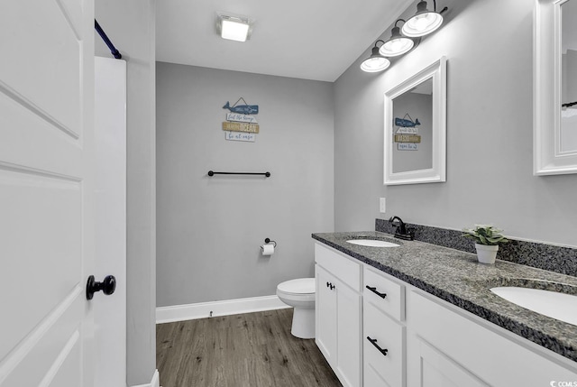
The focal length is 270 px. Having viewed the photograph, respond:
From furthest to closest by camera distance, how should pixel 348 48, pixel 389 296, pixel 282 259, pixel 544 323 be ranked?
pixel 282 259 > pixel 348 48 > pixel 389 296 > pixel 544 323

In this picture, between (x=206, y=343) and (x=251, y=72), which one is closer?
(x=206, y=343)

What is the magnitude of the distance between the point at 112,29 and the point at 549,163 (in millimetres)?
2177

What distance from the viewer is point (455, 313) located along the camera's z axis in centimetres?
80

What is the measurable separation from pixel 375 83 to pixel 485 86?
3.40ft

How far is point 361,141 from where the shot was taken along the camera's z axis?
2.51 m

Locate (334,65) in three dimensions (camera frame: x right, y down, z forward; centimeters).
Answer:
(46, -129, 270)

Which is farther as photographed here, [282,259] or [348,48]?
[282,259]

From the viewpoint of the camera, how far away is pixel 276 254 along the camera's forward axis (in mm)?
2885

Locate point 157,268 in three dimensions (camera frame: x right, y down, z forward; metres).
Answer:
(-1.25, 0.72, 2.56)

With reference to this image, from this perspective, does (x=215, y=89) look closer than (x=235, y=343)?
No

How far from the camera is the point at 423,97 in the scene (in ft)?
5.75

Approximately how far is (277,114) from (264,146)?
15.0 inches

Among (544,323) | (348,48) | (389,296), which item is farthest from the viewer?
(348,48)

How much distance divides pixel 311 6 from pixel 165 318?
9.57 ft

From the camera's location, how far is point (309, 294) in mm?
2160

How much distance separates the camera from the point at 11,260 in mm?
401

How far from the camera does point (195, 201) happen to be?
8.71 ft

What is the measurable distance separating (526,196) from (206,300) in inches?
103

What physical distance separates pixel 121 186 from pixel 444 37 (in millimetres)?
2025

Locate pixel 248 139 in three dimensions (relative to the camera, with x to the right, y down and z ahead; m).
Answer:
(-0.42, -0.56, 2.79)

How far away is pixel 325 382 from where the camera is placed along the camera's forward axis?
1735mm

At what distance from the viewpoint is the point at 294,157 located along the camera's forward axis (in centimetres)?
294
